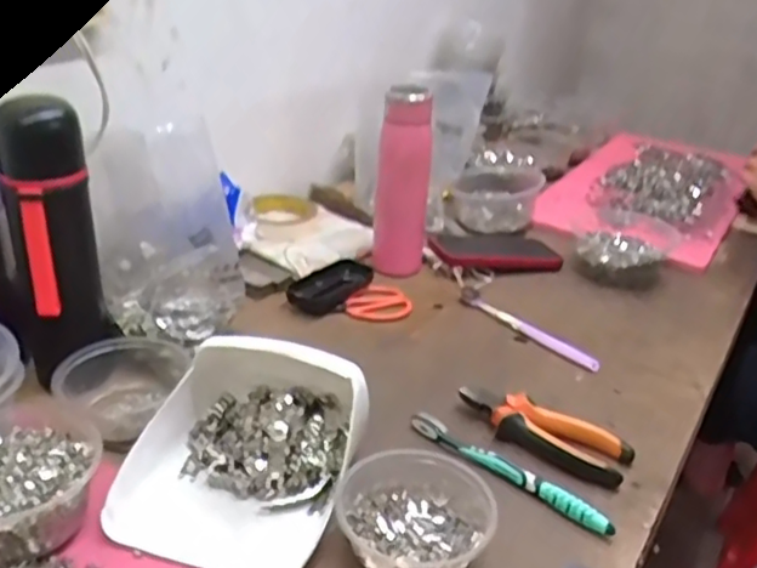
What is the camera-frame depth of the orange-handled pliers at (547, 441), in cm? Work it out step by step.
Opposite edges: (460, 387), (628, 464)
Real size across the line of sight ≈ 15.9 cm
Size in pixels = √((628 - 460)² + (464 - 387)²) = 185 px
Focal length ≈ 750 px
Distance from the camera = focal length × real size / size in pixels = 750 × 15.9 / 185 = 64.5 cm
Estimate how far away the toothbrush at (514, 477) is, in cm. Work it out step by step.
Opposite edges: (412, 416), (615, 532)
Real size across the line of sight ≈ 18.9 cm
Size in pixels = √((615 - 412)² + (532 - 416)²) = 234 px
Distance from the camera = focal length × real size / size in pixels = 750 × 18.9 / 234 = 60.6 cm
